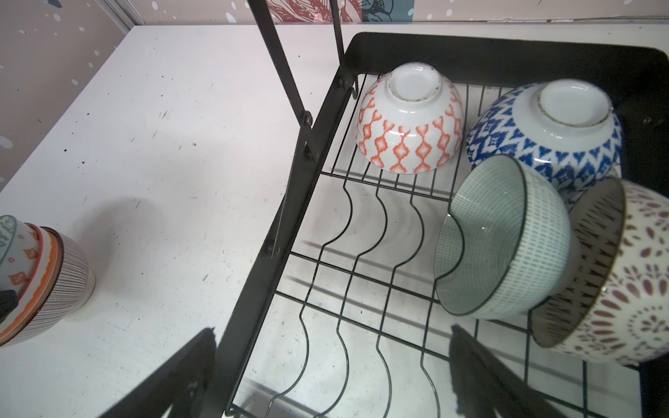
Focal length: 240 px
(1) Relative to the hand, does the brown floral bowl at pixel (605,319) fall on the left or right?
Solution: right
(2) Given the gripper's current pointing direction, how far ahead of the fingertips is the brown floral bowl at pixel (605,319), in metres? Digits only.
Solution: 0.018
